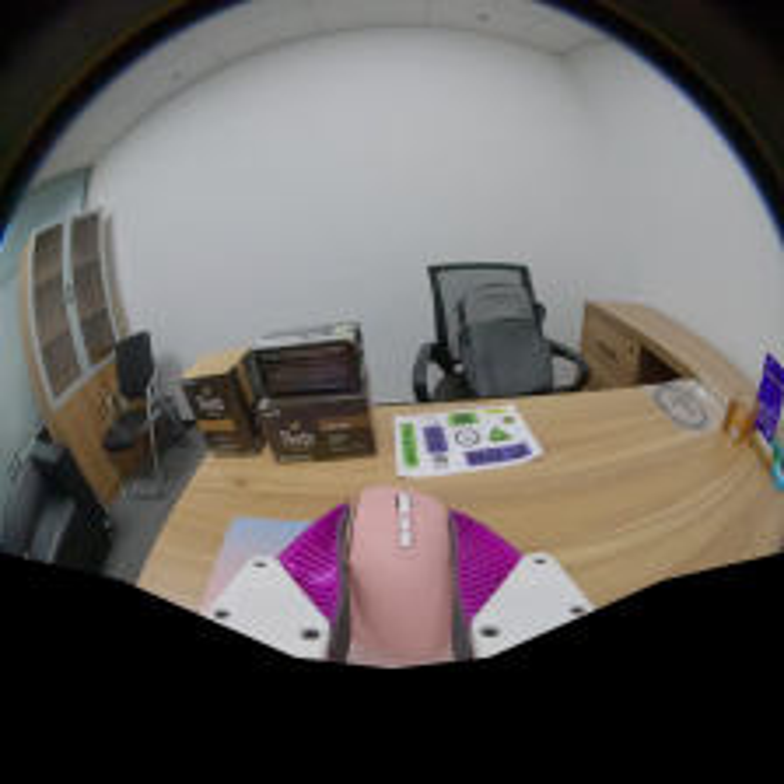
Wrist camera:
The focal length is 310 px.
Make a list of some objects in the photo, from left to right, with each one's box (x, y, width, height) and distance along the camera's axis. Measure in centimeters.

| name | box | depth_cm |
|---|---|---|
| brown cardboard box | [182, 346, 80, 109] | 37.9 |
| blue pink mouse pad | [203, 518, 109, 94] | 30.1 |
| brown cardboard box | [259, 382, 115, 80] | 38.8 |
| white sticker sheet | [396, 402, 146, 74] | 43.1 |
| black office chair | [413, 262, 179, 140] | 101.5 |
| gray backpack | [458, 284, 95, 115] | 99.6 |

